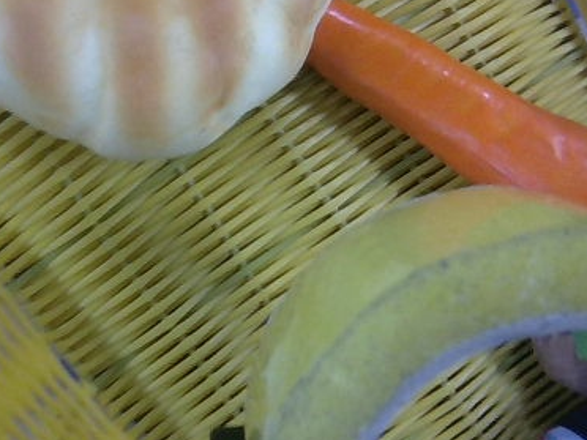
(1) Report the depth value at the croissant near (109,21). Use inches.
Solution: roughly 7.4 inches
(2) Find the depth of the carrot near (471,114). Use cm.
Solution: roughly 23.6 centimeters
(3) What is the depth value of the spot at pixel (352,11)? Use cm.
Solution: roughly 23.3 centimeters
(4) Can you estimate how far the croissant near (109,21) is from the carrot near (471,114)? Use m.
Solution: roughly 0.116 meters
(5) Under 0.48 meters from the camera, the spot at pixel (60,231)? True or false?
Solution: true
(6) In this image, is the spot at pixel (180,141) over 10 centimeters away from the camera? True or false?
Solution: true
